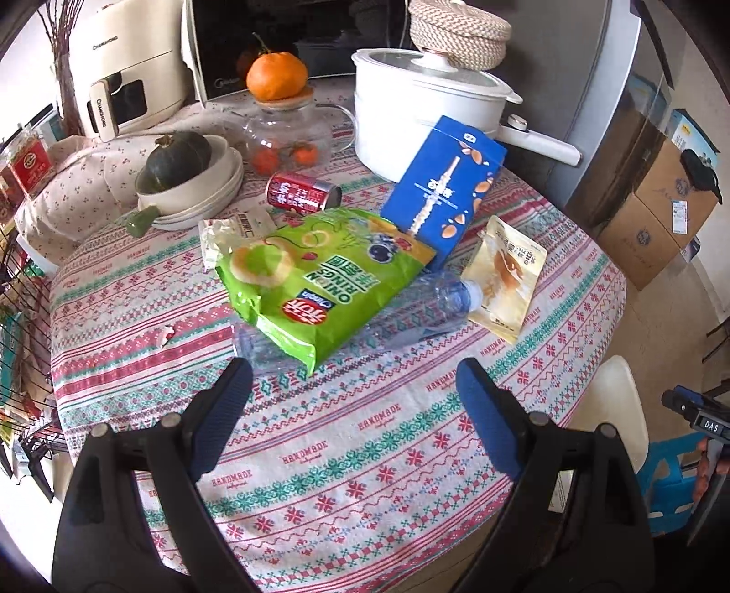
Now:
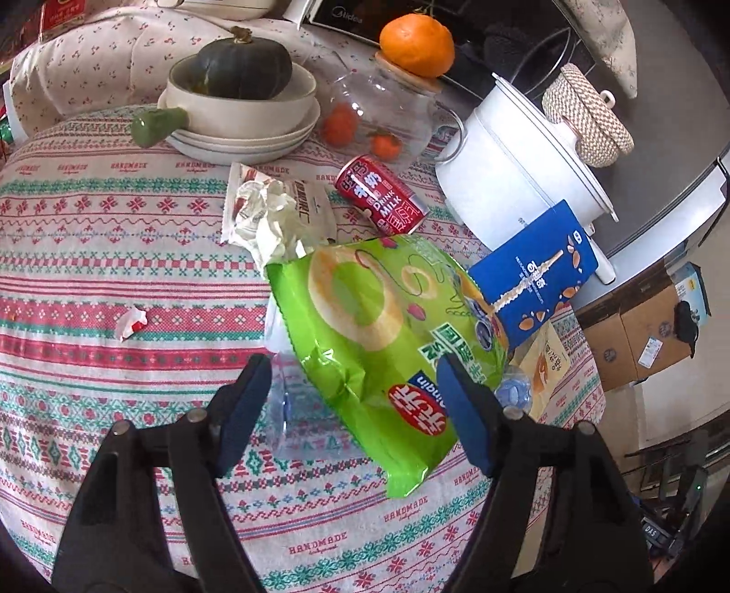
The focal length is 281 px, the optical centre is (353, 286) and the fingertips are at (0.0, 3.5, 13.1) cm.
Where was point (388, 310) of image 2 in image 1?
[283, 262]
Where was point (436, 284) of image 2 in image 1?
[332, 234]
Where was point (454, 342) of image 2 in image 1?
[340, 265]
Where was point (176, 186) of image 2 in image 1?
[171, 251]
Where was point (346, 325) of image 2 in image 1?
[254, 278]
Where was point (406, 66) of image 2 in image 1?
[274, 98]
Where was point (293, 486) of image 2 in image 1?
[276, 406]
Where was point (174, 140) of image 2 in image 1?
[158, 225]
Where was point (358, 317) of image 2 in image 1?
[263, 272]
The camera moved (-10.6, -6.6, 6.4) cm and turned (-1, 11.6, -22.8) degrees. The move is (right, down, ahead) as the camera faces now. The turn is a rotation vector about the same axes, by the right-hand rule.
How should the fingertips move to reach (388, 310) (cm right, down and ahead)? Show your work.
Match in image 1: (283, 262)
Lens distortion: small
Corrected for the turn = (283, 262) rotated by (1, -11.6, 22.8) degrees = (237, 216)
Shift in x = 237 - 388 = -151 px
Pixels from centre = 237 - 353 = -116 px
Depth = (focal length * move right - pixels from centre * move ahead) / shift = (281 * (-10.6) - (-116) * 6.4) / (-151) = (-2978.6 - (-742.4)) / (-151) = -2236.2 / (-151) = 14.8 cm
Right of the camera = (x - centre x) * depth / focal length = (388 - 353) * 14.8 / 281 = 1.8 cm
Down from the camera = (y - centre y) * depth / focal length = (310 - 286) * 14.8 / 281 = 1.3 cm
Offset = (right, down, depth) - fingertips = (1.8, 1.3, 14.8) - (0.0, 3.5, 13.1) = (1.8, -2.2, 1.7) cm
Is that point where the fingertips would close? no
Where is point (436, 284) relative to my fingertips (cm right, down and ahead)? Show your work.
Match in image 1: (332, 234)
Lens distortion: small
Corrected for the turn = (332, 234) rotated by (1, -11.6, 22.8) degrees = (298, 212)
Shift in x = 298 - 436 = -138 px
Pixels from centre = 298 - 353 = -55 px
Depth = (focal length * move right - pixels from centre * move ahead) / shift = (281 * (-10.6) - (-55) * 6.4) / (-138) = (-2978.6 - (-352)) / (-138) = -2626.6 / (-138) = 19.0 cm
Right of the camera: about 5.8 cm
Down from the camera: about -0.2 cm
Offset = (right, down, depth) - fingertips = (5.8, -0.2, 19.0) - (0.0, 3.5, 13.1) = (5.8, -3.7, 5.9) cm
Is that point where the fingertips would close? no
